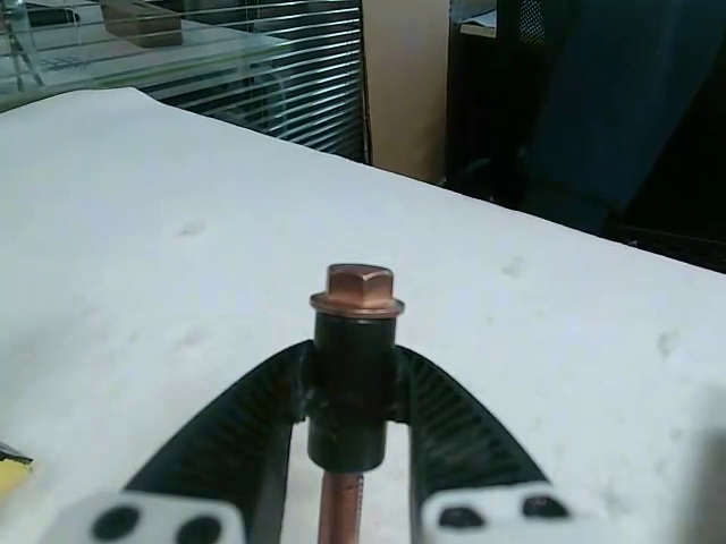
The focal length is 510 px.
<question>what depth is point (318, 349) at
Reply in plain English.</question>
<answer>0.124 m, roughly.</answer>
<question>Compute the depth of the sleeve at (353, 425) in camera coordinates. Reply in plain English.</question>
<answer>It's roughly 0.122 m from the lens.</answer>
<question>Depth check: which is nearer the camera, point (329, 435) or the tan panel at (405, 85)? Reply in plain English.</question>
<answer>That would be point (329, 435).</answer>
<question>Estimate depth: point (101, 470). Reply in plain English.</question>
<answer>0.228 m, roughly.</answer>
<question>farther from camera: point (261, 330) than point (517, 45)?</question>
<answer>No.</answer>
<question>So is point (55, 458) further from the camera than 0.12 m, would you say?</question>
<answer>Yes.</answer>
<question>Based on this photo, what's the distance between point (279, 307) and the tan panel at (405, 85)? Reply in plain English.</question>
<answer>Looks like 1.132 m.</answer>
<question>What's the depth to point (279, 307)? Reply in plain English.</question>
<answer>It's about 0.327 m away.</answer>
